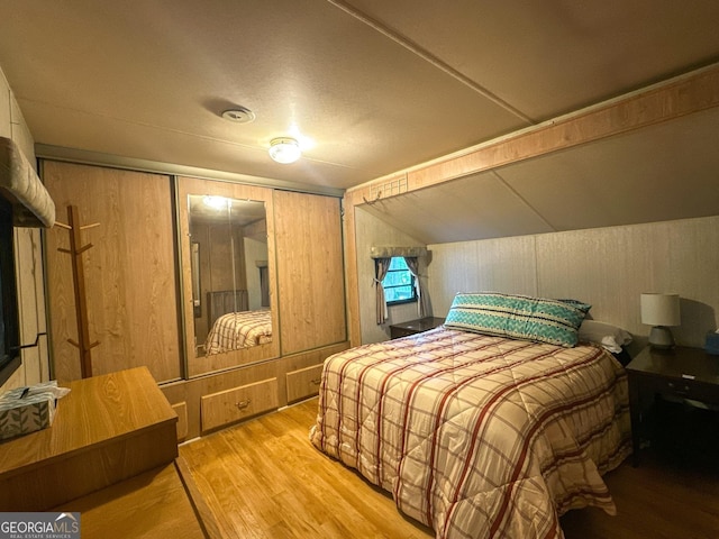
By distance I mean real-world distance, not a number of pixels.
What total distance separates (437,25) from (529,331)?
2.21 metres

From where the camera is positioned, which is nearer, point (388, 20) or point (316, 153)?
point (388, 20)

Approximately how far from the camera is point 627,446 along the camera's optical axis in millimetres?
2078

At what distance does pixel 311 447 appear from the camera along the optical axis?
7.91 ft

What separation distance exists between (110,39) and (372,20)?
964 millimetres

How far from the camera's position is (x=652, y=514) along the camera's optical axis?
162cm

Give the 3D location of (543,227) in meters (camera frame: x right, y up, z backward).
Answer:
(1.72, 0.39, -2.97)

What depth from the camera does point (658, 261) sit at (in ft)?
8.02

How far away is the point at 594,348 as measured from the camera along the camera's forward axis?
227 centimetres

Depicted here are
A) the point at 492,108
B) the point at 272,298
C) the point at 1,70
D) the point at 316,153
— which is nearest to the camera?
the point at 1,70

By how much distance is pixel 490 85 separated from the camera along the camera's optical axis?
5.26 ft

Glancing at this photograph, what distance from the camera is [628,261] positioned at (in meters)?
2.59

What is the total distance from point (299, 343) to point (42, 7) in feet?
9.05

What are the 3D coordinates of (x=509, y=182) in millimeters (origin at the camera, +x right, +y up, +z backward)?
(1185, 688, -2510)

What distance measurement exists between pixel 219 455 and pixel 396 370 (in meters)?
1.53

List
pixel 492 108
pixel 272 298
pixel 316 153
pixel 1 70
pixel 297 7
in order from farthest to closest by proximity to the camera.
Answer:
pixel 272 298, pixel 316 153, pixel 492 108, pixel 1 70, pixel 297 7

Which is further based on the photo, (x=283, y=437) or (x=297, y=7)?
(x=283, y=437)

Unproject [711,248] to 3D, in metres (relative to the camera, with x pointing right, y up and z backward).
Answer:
(2.46, 0.15, -2.22)

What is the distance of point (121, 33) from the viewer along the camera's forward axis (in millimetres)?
1140

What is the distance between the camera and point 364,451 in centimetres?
200

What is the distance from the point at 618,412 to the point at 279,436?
2.45m

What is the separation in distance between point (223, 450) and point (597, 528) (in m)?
2.38

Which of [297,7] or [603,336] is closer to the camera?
[297,7]
